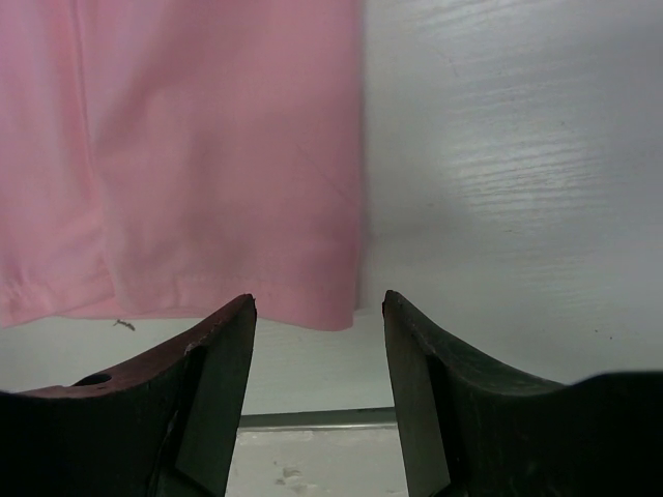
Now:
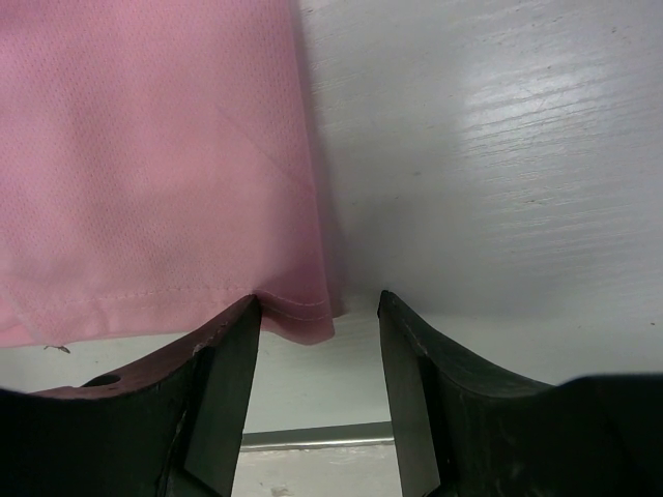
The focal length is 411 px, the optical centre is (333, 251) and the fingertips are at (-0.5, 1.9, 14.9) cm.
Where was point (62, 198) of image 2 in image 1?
[173, 200]
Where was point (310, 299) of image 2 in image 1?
[339, 293]
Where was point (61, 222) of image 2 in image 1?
[167, 218]
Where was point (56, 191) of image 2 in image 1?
[167, 195]
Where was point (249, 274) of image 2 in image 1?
[292, 271]
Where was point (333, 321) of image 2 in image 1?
[353, 313]
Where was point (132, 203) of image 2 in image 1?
[219, 208]
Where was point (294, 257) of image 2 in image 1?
[333, 258]
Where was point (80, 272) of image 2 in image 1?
[169, 257]
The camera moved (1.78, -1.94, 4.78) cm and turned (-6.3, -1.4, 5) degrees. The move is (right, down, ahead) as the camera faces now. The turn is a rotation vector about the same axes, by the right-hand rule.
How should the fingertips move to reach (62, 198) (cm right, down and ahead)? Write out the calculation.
Match in image 1: (173, 200)
Lens distortion: small
Without the rotation = (173, 200) rotated by (6.3, 1.4, -5) degrees = (176, 168)
Disparity in x = 176 - 62 = 114 px
Pixels from centre = 176 - 333 = -157 px
Depth = (focal length * move right - pixels from centre * move ahead) / disparity = (411 * 1.78 - (-157) * 4.78) / 114 = (731.58 - (-750.46)) / 114 = 1482.04 / 114 = 13.0 cm
Right of the camera = (x - centre x) * depth / focal length = (62 - 333) * 13.0 / 411 = -8.6 cm
Down from the camera = (y - centre y) * depth / focal length = (198 - 251) * 13.0 / 411 = -1.7 cm
From the fingertips = (right, down, depth) - fingertips = (-8.6, -1.7, 13.0) - (-0.5, 1.9, 14.9) = (-8.1, -3.6, -1.9) cm
Between the fingers? no
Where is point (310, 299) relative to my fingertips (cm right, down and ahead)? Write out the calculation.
Match in image 1: (339, 293)
Lens distortion: small
Without the rotation = (339, 293) rotated by (6.3, 1.4, -5) degrees = (351, 247)
Disparity in y = 247 - 299 = -52 px
Pixels from centre = 247 - 251 = -4 px
Depth = (focal length * move down - pixels from centre * move ahead) / disparity = (411 * (-1.94) - (-4) * 4.78) / (-52) = (-797.34 - (-19.12)) / (-52) = -778.22 / (-52) = 15.0 cm
Right of the camera = (x - centre x) * depth / focal length = (310 - 333) * 15.0 / 411 = -0.8 cm
Down from the camera = (y - centre y) * depth / focal length = (299 - 251) * 15.0 / 411 = 1.8 cm
From the fingertips = (right, down, depth) - fingertips = (-0.8, 1.8, 15.0) - (-0.5, 1.9, 14.9) = (-0.3, -0.1, 0.1) cm
Between the fingers? yes
